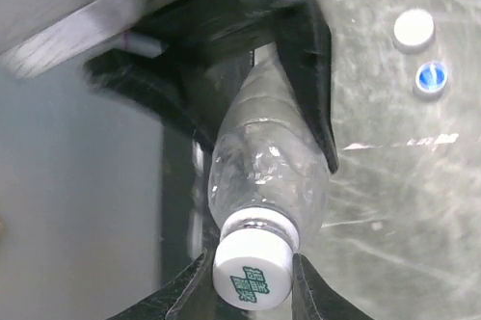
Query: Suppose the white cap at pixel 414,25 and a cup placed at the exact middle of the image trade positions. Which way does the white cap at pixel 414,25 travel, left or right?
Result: Left
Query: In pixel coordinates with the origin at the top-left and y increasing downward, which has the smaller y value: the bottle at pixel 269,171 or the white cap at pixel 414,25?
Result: The white cap
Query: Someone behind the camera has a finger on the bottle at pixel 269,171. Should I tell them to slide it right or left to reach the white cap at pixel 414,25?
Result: Right
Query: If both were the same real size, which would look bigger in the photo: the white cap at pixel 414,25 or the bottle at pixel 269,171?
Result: The bottle
